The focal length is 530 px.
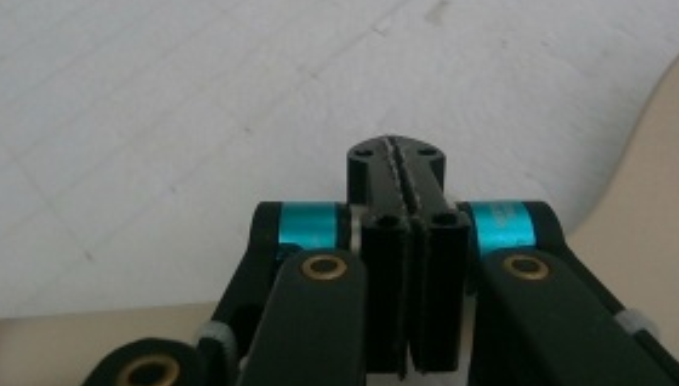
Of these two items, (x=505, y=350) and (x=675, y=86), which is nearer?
(x=505, y=350)

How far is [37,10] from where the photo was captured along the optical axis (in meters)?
0.168

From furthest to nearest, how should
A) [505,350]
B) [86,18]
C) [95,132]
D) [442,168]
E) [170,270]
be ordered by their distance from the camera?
[86,18] > [95,132] > [170,270] > [442,168] > [505,350]

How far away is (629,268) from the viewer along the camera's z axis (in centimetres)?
9.0

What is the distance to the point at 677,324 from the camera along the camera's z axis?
0.086 m

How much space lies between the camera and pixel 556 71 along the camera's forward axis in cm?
13.5

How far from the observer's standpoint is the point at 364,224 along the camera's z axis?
0.073 metres

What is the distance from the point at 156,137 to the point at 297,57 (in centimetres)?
4.4

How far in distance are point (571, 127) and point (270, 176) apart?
0.073 m

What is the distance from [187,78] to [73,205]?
4.5 cm

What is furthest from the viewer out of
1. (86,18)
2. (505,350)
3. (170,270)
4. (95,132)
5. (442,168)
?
(86,18)

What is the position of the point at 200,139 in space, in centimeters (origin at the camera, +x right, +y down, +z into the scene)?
(-3.6, -1.4, 13.5)

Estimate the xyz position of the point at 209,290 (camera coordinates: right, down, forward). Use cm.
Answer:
(-2.8, 2.1, 11.5)

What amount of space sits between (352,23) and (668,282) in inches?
4.06

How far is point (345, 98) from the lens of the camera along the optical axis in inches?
5.41

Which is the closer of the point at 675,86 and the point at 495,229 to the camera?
the point at 495,229

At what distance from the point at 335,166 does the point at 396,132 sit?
1.8 centimetres

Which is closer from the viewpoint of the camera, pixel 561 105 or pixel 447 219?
pixel 447 219

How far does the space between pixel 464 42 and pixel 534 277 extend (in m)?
0.094

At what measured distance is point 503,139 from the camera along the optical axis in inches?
4.99

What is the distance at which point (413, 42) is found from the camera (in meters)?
0.145

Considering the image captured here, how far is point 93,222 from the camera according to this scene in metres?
0.126

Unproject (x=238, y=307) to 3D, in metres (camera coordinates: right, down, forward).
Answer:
(-0.013, 0.015, 0.071)
